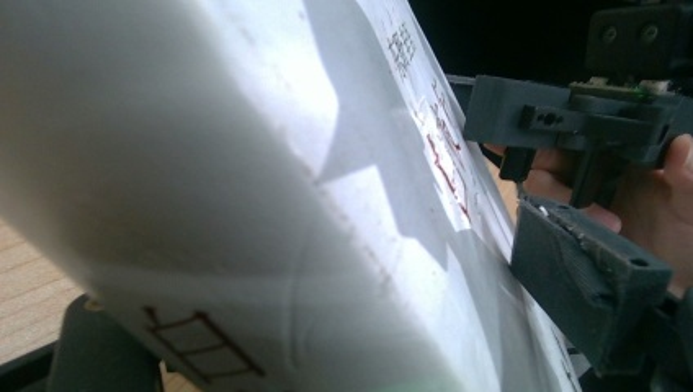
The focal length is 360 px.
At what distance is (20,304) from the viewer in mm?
108

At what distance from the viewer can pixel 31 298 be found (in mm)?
111

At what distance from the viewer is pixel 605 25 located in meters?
0.189

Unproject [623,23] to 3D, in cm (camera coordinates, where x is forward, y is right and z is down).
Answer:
(18.0, 14.1, -8.8)

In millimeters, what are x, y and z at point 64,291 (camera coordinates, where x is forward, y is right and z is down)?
(116, -93, 32)

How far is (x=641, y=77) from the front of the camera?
0.583ft

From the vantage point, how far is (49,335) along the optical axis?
0.351 ft

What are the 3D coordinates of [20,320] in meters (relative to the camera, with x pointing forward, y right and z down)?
(0.106, -0.098, 0.037)

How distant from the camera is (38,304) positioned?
0.111 metres

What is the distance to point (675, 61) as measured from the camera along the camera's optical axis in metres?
0.174

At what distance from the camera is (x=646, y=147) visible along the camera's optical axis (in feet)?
0.415

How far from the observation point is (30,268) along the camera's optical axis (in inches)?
4.56

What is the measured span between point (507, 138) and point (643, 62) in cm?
9.7
